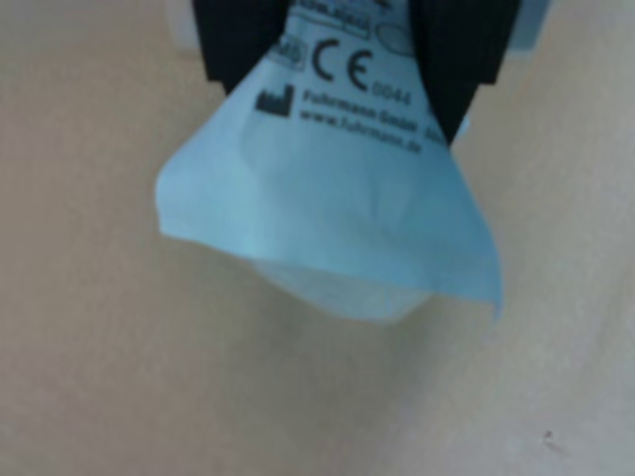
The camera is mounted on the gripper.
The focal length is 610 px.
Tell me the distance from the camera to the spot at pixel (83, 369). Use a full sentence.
Measured from the camera, the spot at pixel (83, 369) is 7.0 inches away.
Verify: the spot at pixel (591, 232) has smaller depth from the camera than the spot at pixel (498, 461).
no
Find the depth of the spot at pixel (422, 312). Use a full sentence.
The spot at pixel (422, 312) has a depth from the camera of 7.7 inches.
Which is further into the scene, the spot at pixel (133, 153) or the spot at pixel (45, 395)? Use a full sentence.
Between the spot at pixel (133, 153) and the spot at pixel (45, 395), the object deeper in the scene is the spot at pixel (133, 153).
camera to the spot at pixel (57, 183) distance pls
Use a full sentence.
The image puts the spot at pixel (57, 183) at a depth of 7.6 inches.
